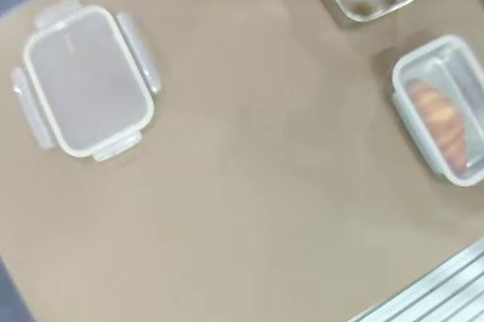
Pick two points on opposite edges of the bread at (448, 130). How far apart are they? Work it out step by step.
True size ≈ 13.5 cm
Endpoints: (420, 80), (467, 163)
Apparent size = √((467 − 420)² + (163 − 80)²) = 95 px
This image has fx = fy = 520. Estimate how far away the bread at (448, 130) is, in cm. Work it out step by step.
Depth = focal length × true size / apparent size = 520 × 13.5 / 95 = 73.9 cm
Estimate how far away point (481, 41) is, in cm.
74.0
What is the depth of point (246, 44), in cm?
66.5
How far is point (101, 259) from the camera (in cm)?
62.7
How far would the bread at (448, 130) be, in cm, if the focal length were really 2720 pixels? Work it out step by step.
Depth = focal length × true size / apparent size = 2720 × 13.5 / 95 = 386.5 cm
